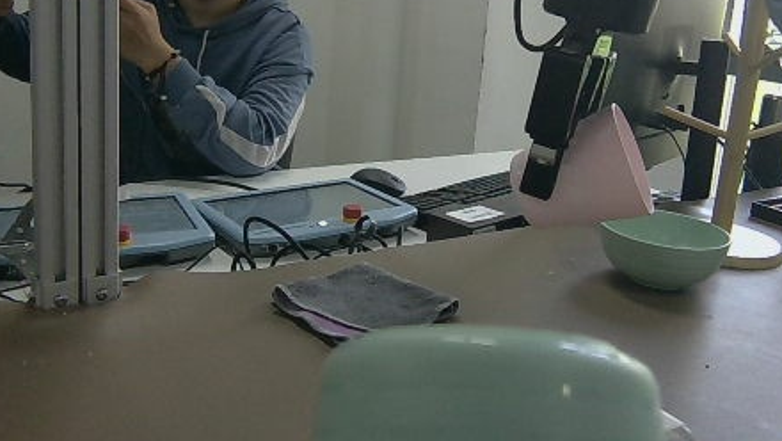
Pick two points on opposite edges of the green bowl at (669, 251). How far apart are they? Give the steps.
Real span ≈ 12.0 cm
Edges: (600, 237), (722, 262)
Span in pixels = sqrt((722 - 600)^2 + (262 - 237)^2) = 125 px
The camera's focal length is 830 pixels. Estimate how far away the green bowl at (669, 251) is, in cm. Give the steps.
Depth = focal length * real span / span in pixels = 830 * 12.0 / 125 = 79.7 cm
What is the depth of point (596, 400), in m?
0.090
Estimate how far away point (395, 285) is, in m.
0.776
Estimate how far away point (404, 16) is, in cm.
279.7
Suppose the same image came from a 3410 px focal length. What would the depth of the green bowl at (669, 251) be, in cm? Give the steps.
Depth = focal length * real span / span in pixels = 3410 * 12.0 / 125 = 327.4 cm
